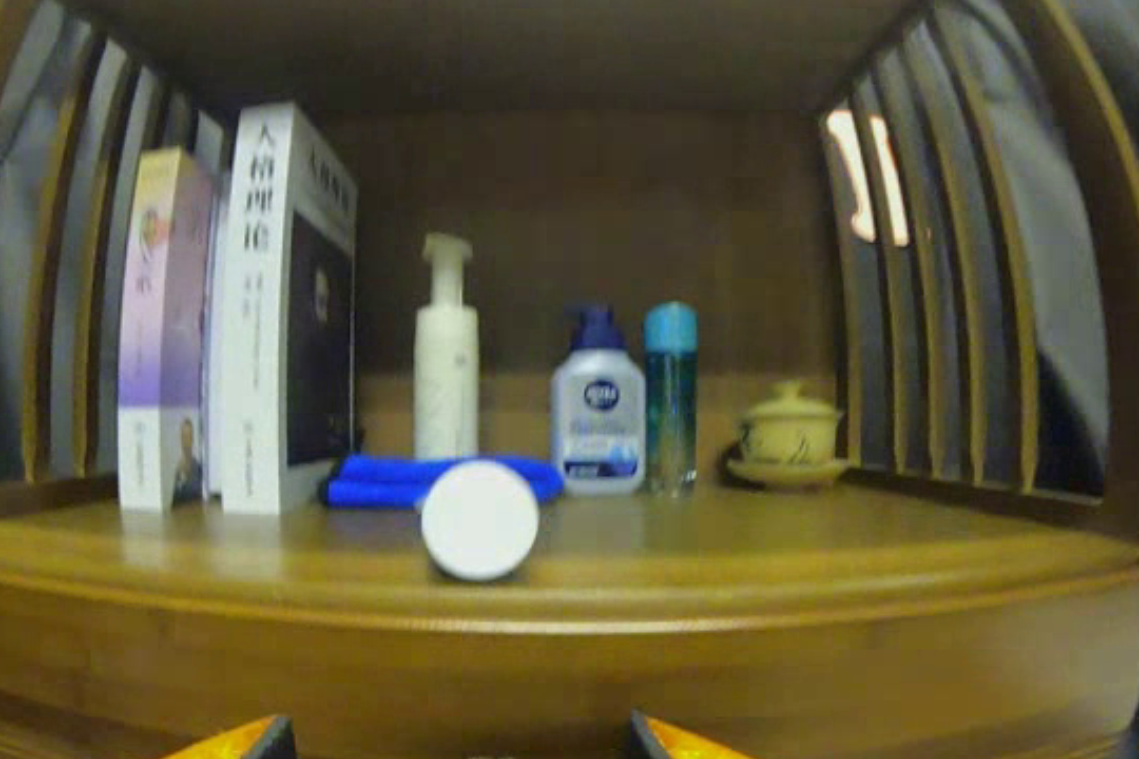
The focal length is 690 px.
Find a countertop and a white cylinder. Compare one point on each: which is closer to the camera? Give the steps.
Countertop: at (800, 547), depth ≈ 26.1 cm
White cylinder: at (481, 519), depth ≈ 21.1 cm
Comparison: 21.1 < 26.1
Answer: white cylinder
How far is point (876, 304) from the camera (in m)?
0.459
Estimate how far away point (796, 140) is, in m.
0.507
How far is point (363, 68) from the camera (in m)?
0.446
